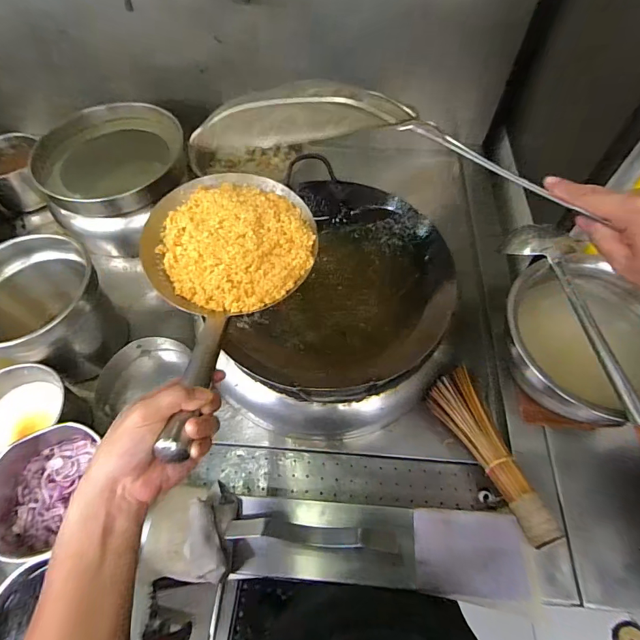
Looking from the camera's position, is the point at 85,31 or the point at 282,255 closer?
the point at 282,255

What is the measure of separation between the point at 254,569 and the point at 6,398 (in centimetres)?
52.3

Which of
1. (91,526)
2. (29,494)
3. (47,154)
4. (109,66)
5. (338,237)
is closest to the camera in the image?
(91,526)

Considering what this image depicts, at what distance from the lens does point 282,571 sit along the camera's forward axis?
57.6 centimetres

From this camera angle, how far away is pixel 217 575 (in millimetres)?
549

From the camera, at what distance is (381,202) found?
0.796 m

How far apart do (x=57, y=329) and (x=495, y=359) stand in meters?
0.792

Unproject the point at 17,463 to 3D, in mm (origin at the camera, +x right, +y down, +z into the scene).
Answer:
(-471, 223, 623)

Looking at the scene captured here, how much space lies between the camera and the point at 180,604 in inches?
44.52

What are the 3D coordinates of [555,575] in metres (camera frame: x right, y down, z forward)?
(0.341, 0.369, 0.582)

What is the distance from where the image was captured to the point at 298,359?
646 millimetres

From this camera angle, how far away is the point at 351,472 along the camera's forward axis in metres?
0.705

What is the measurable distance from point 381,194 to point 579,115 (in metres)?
0.412

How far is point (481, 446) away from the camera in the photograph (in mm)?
657

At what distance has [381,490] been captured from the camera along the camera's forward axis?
2.237ft

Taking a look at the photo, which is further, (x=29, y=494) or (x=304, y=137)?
(x=29, y=494)

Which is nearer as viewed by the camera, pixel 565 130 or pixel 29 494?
pixel 29 494

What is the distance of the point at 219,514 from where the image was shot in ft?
1.966

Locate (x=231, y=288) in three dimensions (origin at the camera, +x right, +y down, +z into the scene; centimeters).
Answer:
(-11.6, -4.3, 52.5)

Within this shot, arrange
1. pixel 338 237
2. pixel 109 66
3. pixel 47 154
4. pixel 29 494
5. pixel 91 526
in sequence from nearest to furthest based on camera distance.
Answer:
pixel 91 526 → pixel 29 494 → pixel 338 237 → pixel 47 154 → pixel 109 66

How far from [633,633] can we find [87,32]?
2.215 meters

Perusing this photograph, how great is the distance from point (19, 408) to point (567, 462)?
0.964 meters

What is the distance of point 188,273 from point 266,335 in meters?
0.189
